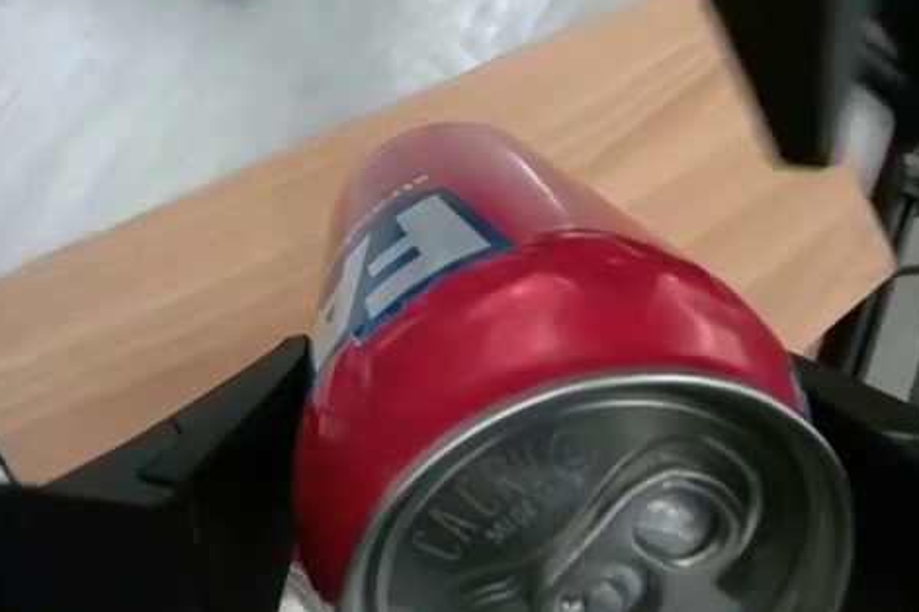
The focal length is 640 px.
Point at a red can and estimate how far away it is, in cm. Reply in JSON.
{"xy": [566, 464], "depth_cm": 6.3}
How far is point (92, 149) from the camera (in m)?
0.257
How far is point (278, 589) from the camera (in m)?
0.080
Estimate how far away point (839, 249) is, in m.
0.333
